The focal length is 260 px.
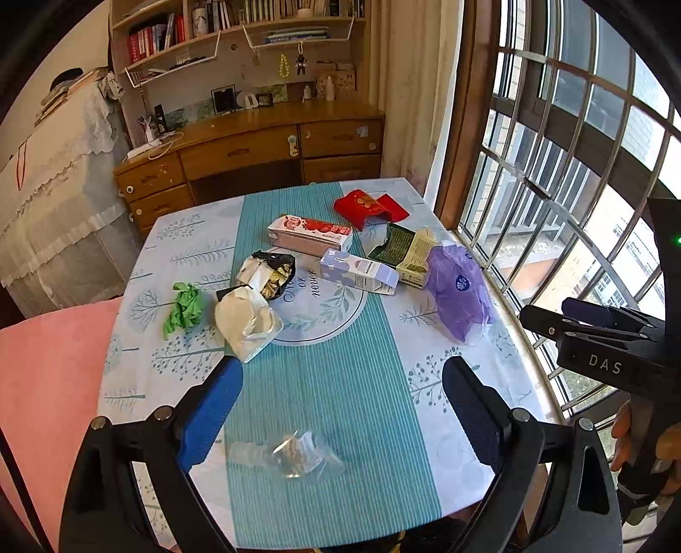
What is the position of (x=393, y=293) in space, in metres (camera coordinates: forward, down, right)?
(0.379, 0.008, 0.079)

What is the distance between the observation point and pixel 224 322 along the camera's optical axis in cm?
30.8

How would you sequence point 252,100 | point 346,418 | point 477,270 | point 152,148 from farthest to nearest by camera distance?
point 252,100 > point 152,148 > point 477,270 > point 346,418

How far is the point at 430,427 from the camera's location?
0.260 metres

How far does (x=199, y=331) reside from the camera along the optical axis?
34.3 cm

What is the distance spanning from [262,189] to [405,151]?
60.0 cm

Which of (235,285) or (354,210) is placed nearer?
(235,285)

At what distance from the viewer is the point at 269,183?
1.006 m

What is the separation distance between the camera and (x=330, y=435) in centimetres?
26.0

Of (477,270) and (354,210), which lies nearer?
(477,270)

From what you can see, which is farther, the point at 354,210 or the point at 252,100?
the point at 252,100

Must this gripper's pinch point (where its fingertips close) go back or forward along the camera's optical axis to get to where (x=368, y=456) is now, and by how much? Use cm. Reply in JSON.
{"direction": "forward", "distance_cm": 11.3}

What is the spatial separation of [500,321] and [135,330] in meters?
0.589

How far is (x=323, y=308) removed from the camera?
1.211 ft

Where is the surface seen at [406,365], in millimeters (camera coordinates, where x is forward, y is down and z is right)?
(313, 97, 84)

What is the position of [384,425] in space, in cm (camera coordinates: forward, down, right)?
(26.6, 15.6, 5.2)

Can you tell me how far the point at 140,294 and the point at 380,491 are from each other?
0.492m

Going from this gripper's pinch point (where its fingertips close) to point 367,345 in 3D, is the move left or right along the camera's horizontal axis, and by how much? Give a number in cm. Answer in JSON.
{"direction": "right", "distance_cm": 3.7}

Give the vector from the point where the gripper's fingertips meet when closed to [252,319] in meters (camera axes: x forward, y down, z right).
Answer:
(0.156, 0.002, -0.099)

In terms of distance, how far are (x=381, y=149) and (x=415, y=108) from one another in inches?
13.60

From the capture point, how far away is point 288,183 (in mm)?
1026

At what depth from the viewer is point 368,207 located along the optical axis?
1.544ft

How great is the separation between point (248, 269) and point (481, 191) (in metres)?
0.911

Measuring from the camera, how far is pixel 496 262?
0.846 meters

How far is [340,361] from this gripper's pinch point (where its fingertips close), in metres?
0.196

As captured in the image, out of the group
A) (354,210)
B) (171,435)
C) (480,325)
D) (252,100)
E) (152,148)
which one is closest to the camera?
(171,435)

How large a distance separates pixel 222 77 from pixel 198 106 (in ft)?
0.704
